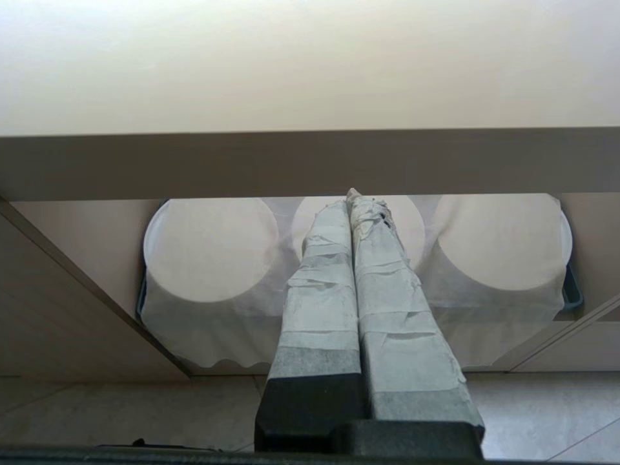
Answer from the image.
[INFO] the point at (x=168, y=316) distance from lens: 73.7 cm
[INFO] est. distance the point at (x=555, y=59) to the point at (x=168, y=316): 67.2 cm
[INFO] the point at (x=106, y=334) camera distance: 75.2 cm
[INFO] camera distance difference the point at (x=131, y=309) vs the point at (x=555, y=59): 35.6 cm
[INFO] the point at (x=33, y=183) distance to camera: 39.7 cm
